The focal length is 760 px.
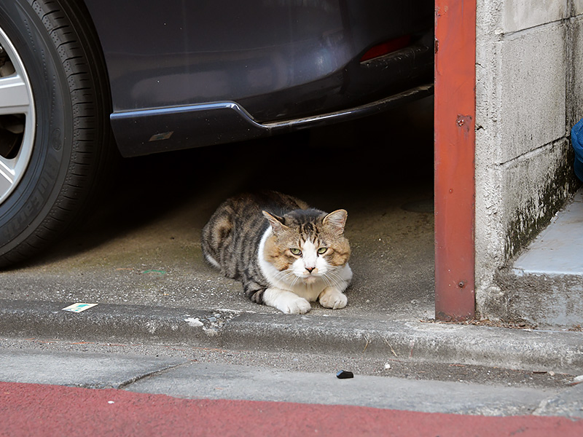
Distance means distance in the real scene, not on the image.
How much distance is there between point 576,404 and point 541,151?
1360 mm

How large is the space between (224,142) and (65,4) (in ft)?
3.46

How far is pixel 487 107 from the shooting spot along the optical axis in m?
3.02

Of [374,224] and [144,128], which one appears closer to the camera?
[144,128]

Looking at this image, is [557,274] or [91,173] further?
[91,173]

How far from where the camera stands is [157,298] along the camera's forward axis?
12.6 feet

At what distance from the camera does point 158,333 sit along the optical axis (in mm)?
3445

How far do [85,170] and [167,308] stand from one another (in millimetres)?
910

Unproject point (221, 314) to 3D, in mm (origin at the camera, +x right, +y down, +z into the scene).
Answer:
(-317, 437, 3470)

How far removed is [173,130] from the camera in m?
3.73

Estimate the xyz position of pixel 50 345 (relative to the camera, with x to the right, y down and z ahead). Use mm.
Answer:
(-1113, 588, 3525)

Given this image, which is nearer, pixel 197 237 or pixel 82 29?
pixel 82 29

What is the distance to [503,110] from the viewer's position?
10.0ft

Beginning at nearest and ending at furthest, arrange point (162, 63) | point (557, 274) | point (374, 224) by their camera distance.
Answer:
point (557, 274) → point (162, 63) → point (374, 224)

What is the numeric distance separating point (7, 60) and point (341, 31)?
1957mm

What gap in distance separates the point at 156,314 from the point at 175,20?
4.51 ft

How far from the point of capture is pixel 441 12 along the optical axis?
299 cm

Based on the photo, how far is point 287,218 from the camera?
3.81 meters

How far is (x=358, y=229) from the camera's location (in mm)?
4590

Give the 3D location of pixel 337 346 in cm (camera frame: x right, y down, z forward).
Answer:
(20, 54, 321)

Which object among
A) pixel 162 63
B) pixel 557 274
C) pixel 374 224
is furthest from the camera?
pixel 374 224

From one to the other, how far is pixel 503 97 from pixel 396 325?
41.0 inches

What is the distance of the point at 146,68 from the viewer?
3.67 meters
